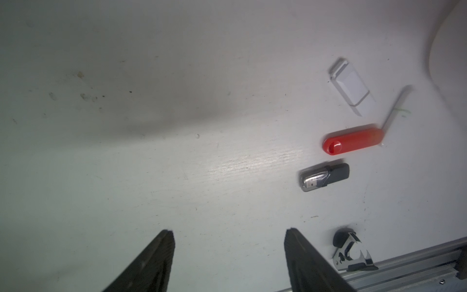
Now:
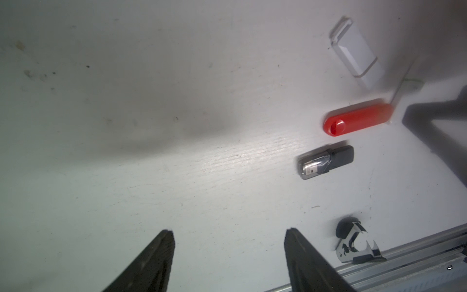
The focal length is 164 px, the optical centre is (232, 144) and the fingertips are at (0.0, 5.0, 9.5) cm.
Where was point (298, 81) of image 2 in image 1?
[301, 108]
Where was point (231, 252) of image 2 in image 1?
[237, 255]
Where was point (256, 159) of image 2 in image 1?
[263, 172]
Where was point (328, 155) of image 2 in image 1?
[326, 171]
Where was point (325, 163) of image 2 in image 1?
[324, 178]
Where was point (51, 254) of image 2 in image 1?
[80, 247]
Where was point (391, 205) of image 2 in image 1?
[384, 219]
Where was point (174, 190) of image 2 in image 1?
[191, 196]
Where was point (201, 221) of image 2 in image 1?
[211, 225]
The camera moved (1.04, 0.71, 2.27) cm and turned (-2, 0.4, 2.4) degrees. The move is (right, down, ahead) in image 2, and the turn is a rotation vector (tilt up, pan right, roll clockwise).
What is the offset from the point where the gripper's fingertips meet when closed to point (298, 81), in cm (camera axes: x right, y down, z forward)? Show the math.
Same point in image 1: (301, 108)
Lens distortion: small, but non-square pixels can throw off triangulation
Estimated depth: about 13.2 cm
Right of the camera: about 5.4 cm
Down from the camera: about -4.7 cm
From the fingertips = (right, down, depth) - fingertips = (5.4, -4.7, 13.2) - (0.0, 5.0, 9.5) = (5.4, -9.7, 3.7) cm
Between the fingers? no
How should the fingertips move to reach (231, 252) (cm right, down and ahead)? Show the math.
Same point in image 1: (237, 255)
Lens distortion: small
Corrected for the turn = (237, 255) rotated by (2, -0.4, -2.4) degrees = (240, 247)
Parallax in x = 240 - 231 = 9 px, too small to triangulate
Estimated depth: about 18.8 cm
Right of the camera: about 0.0 cm
Down from the camera: about 11.7 cm
From the fingertips = (right, down, depth) - fingertips = (0.0, 11.7, 18.8) - (0.0, 5.0, 9.5) = (0.0, 6.7, 9.3) cm
Between the fingers? no
